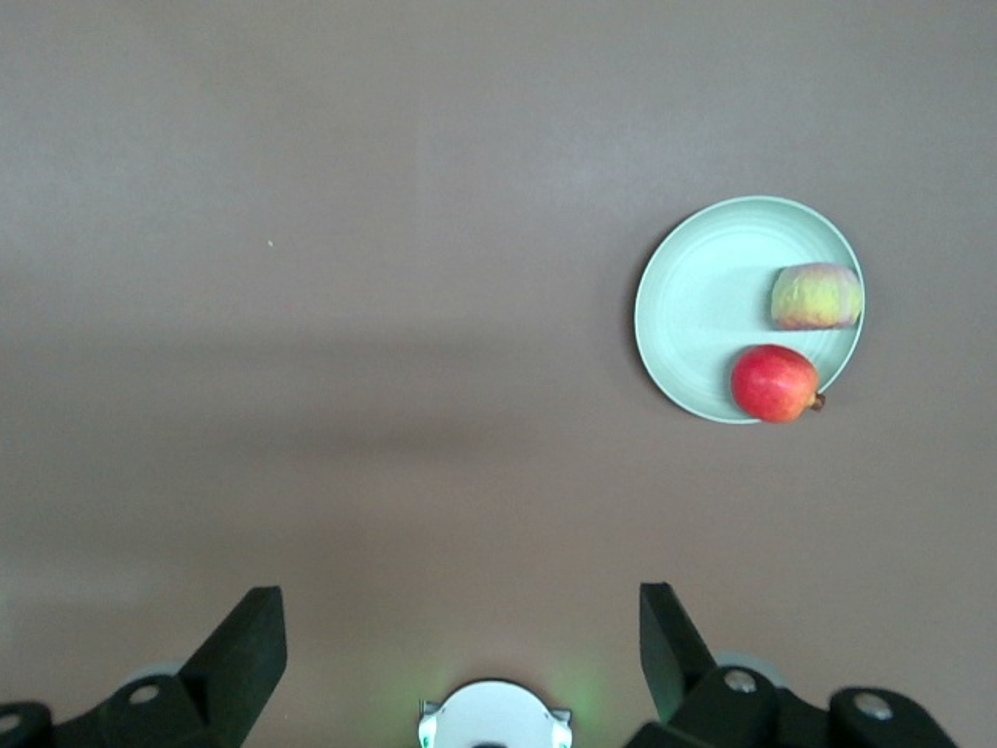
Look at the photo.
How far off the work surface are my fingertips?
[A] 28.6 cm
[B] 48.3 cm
[B] 48.3 cm
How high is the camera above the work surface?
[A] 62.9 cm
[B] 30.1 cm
[A] 62.9 cm
